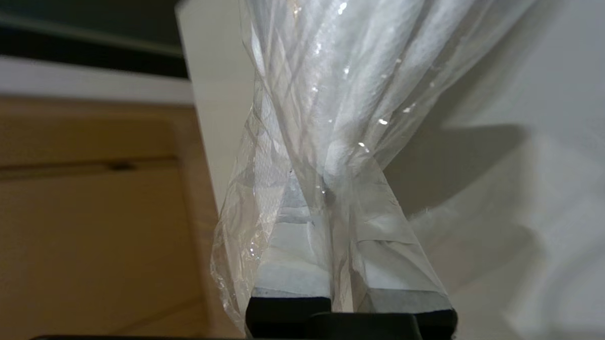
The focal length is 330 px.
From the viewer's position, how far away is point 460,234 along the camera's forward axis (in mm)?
202

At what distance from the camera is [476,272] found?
0.197 meters

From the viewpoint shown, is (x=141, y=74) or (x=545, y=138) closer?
(x=545, y=138)

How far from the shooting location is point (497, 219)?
0.187m

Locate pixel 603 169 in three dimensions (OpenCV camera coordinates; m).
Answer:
(0.141, 0.000, 0.152)

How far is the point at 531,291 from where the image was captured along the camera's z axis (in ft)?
0.583

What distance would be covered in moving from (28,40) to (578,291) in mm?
673

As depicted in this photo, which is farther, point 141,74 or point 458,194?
point 141,74

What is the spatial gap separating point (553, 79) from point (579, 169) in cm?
4.6

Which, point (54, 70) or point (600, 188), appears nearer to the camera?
point (600, 188)

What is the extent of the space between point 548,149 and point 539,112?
20mm

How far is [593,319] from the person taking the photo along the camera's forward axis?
0.527 feet

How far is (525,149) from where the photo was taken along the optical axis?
174 millimetres

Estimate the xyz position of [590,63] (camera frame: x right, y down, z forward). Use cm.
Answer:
(13.5, -5.0, 15.4)

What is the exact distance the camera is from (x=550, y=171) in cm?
16.7

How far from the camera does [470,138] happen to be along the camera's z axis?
196 millimetres

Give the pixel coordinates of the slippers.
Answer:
(334, 77)

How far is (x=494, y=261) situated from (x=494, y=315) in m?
0.033
